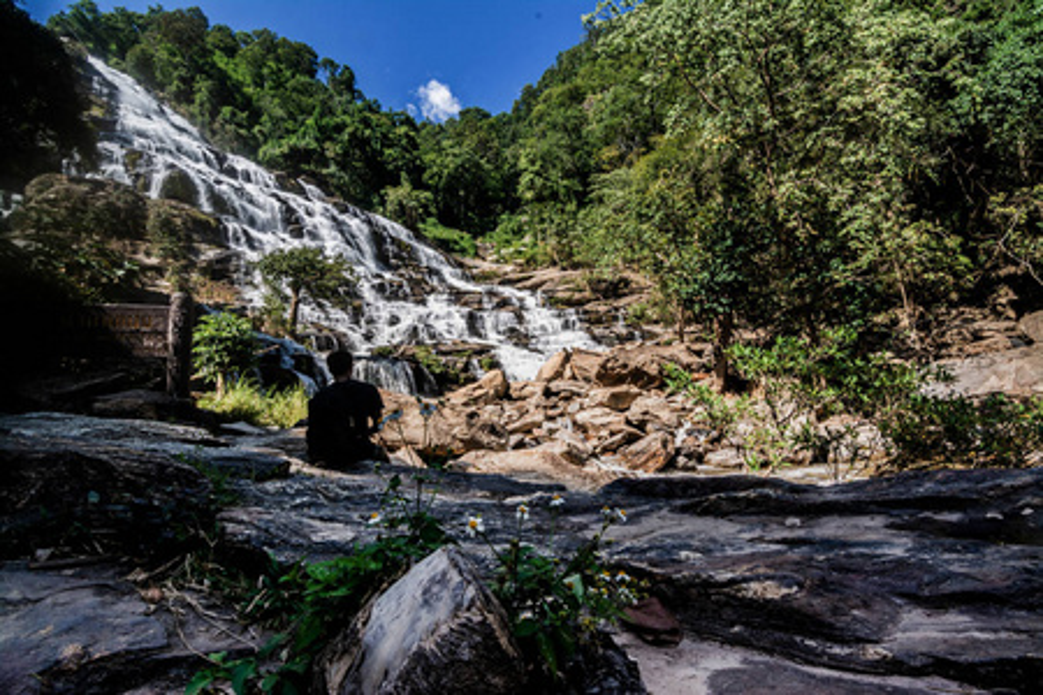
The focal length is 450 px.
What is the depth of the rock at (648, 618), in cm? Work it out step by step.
Opposite edges: (633, 604), (675, 644)
True span: about 24.2 cm
Span in pixels = sqrt((675 - 633)^2 + (644 - 604)^2) = 58 px
Distance from the camera = focal length * true span / span in pixels = 450 * 24.2 / 58 = 187.8 cm
